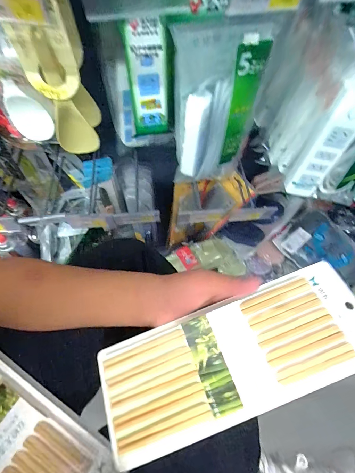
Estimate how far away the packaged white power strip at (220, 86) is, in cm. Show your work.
Opposite edges: (223, 15), (222, 174)
Physical span ≈ 28.7 cm
Span in the image = √((223 − 222)² + (174 − 15)²) = 159 px
Focal length ≈ 260 px
Depth = focal length × physical span ÷ span in the image = 260 × 28.7 ÷ 159 = 46.9 cm
